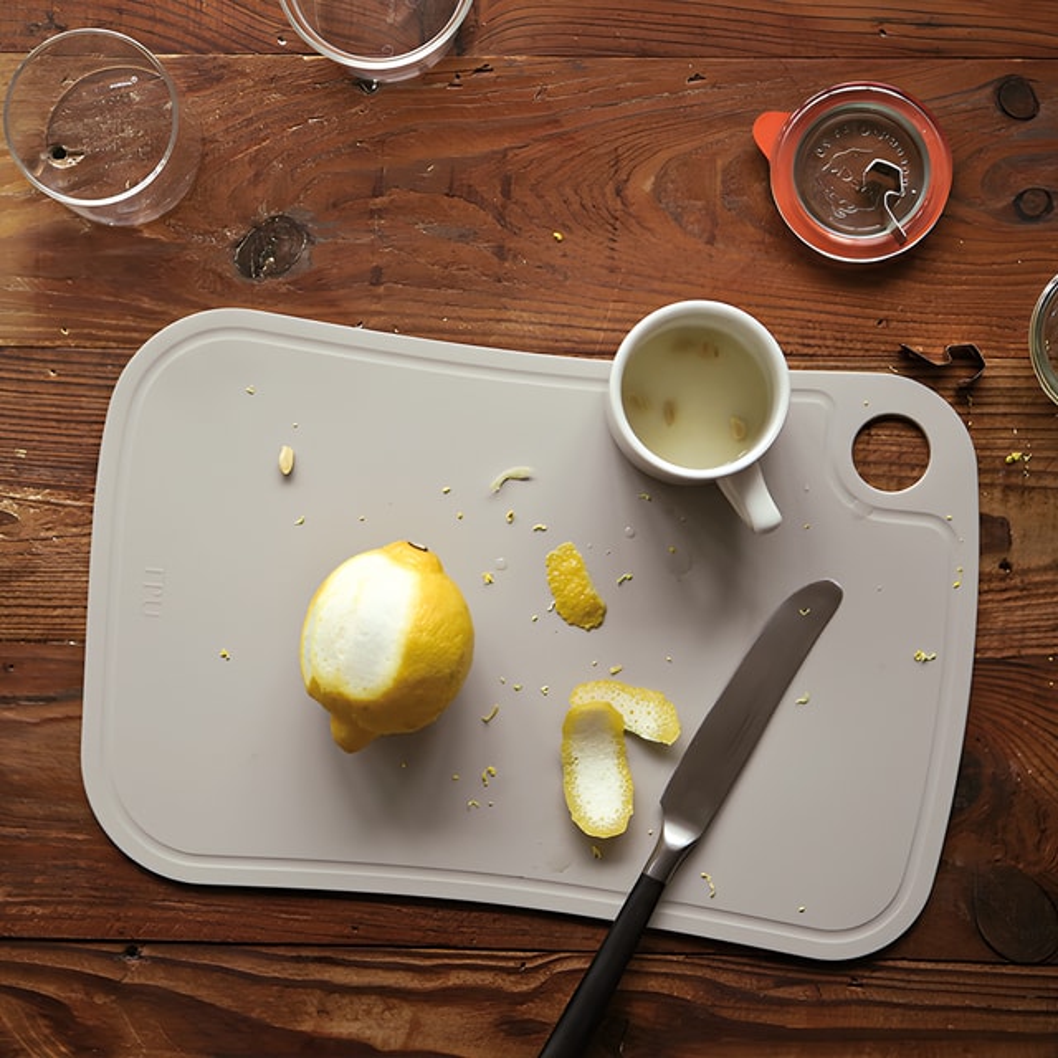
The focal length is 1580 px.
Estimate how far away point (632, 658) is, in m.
0.64
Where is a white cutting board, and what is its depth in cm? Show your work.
Location: (652, 561)
Endpoints: (96, 561), (962, 706)
Size in the image = sqrt((962 - 96)**2 + (706 - 561)**2) = 878 px
Real size ~ 35.4 cm
Distance = focal length * real size / size in the image = 1580 * 35.4 / 878 = 63.7 cm
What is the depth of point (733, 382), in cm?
61.2
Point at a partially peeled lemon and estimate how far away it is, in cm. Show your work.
Location: (386, 643)
Endpoints: (352, 751), (415, 544)
Size in the image = sqrt((415 - 352)**2 + (751 - 544)**2) = 216 px
Real size ~ 8.0 cm
Distance = focal length * real size / size in the image = 1580 * 8.0 / 216 = 58.5 cm
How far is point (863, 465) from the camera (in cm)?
64.4
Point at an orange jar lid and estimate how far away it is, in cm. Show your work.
Location: (857, 171)
Endpoints: (754, 128), (943, 207)
Size in the image = sqrt((943 - 754)**2 + (207 - 128)**2) = 205 px
Real size ~ 8.4 cm
Distance = focal length * real size / size in the image = 1580 * 8.4 / 205 = 64.7 cm
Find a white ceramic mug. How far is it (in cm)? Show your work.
Location: (701, 400)
Endpoints: (662, 308), (759, 531)
Size in the image = sqrt((759 - 662)**2 + (531 - 308)**2) = 243 px
Real size ~ 9.4 cm
Distance = focal length * real size / size in the image = 1580 * 9.4 / 243 = 61.1 cm
